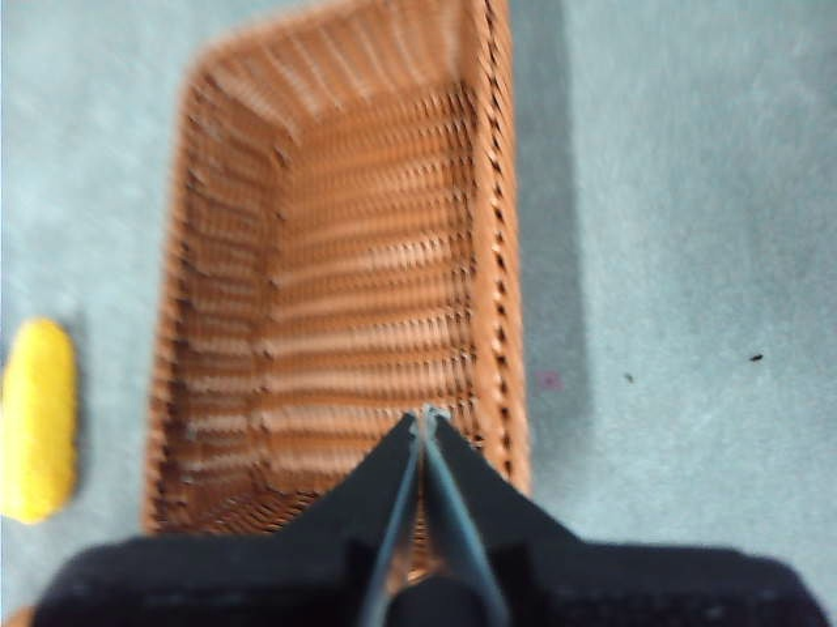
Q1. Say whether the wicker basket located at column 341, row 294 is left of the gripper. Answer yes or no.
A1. yes

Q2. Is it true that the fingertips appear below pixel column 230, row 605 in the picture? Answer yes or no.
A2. no

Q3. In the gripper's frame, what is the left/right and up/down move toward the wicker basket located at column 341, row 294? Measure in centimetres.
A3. 4.8 cm left, 3.7 cm down

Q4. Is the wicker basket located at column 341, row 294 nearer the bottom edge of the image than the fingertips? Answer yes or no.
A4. no

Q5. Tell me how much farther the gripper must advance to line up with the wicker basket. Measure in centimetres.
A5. approximately 19.4 cm

